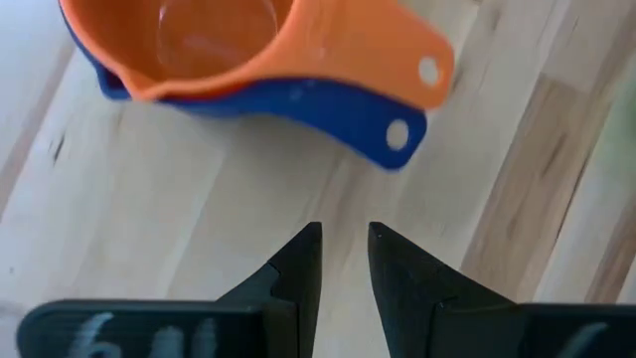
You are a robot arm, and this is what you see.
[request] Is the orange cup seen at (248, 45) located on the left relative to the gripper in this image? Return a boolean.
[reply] True
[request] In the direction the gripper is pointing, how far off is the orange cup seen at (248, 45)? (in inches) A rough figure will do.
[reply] That'd be 3 inches.
